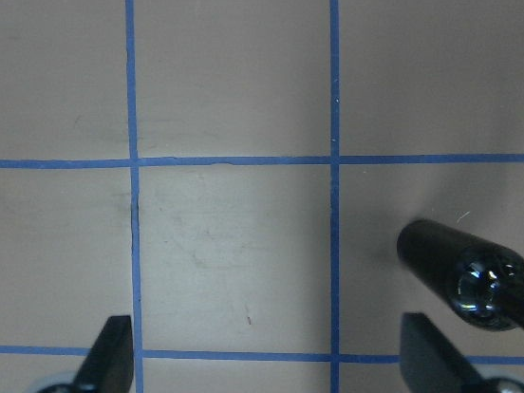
From where the picture was taken, the standing bottle at x=469, y=270 is about 14 inches away.
Compared with the fingertips, the standing bottle at x=469, y=270 sits off to the side by 7 inches to the right.
